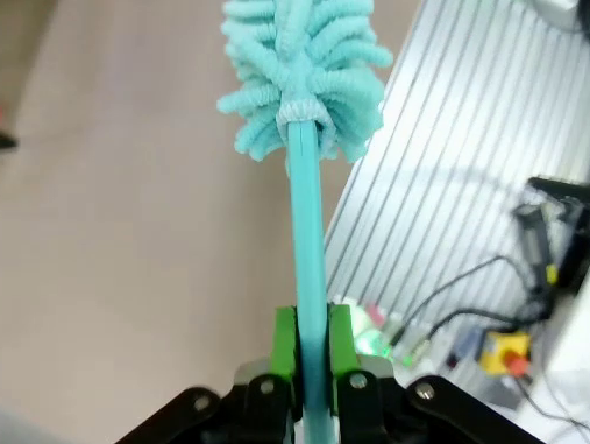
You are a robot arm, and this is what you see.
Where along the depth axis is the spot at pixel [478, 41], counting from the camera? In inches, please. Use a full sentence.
The camera sees the spot at pixel [478, 41] at a depth of 24.3 in.
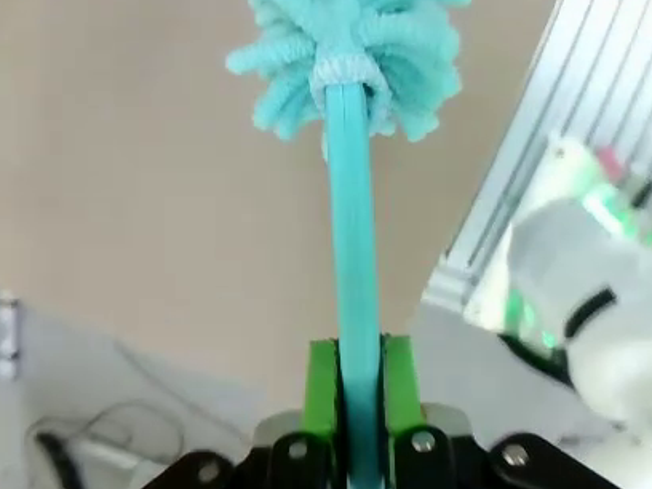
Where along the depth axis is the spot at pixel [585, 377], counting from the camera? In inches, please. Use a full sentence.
The camera sees the spot at pixel [585, 377] at a depth of 16.8 in.
